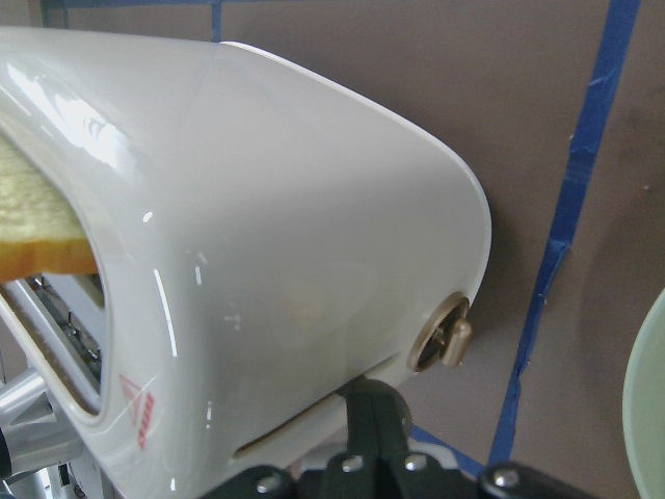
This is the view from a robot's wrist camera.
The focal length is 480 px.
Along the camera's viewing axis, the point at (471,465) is twenty-seven centimetres out.
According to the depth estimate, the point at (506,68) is twenty-one centimetres from the camera.
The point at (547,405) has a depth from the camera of twenty-three centimetres.
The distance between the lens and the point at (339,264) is fifteen centimetres.
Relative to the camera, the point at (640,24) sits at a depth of seventeen centimetres.
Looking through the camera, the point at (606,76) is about eighteen centimetres away.
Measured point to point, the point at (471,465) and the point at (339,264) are eighteen centimetres apart.
